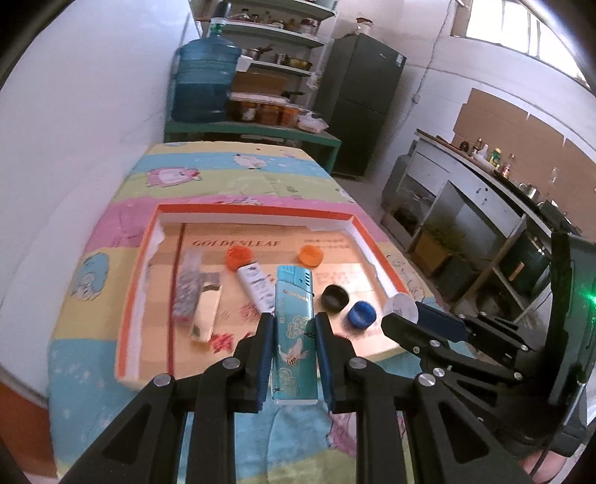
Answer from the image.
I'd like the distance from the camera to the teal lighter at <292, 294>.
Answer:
0.131 m
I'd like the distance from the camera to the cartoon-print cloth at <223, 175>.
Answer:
0.434 m
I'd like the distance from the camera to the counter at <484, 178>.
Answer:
0.815 m
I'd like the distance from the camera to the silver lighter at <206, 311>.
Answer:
0.186 m
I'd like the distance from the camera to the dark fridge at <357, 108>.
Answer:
1.692 m
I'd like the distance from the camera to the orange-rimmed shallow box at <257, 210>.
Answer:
0.313 m
